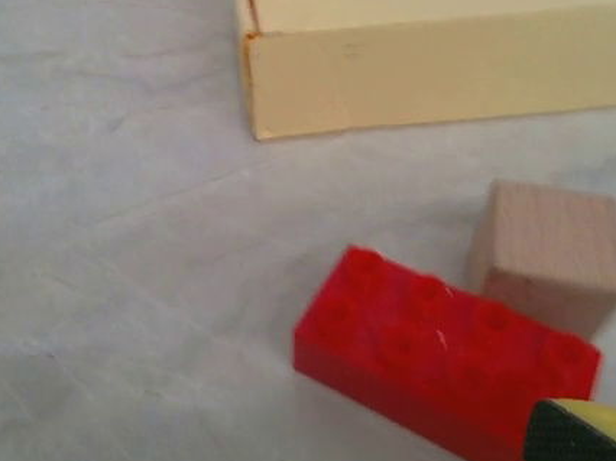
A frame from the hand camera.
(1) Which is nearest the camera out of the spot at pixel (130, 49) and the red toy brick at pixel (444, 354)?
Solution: The red toy brick at pixel (444, 354)
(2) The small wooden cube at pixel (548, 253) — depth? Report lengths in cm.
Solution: 13.8 cm
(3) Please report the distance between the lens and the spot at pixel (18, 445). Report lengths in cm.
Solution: 13.4 cm
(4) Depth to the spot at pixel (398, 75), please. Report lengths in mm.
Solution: 198 mm
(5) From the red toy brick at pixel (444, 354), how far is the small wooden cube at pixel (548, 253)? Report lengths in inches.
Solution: 1.4 in
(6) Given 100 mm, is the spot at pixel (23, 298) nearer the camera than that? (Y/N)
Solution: N
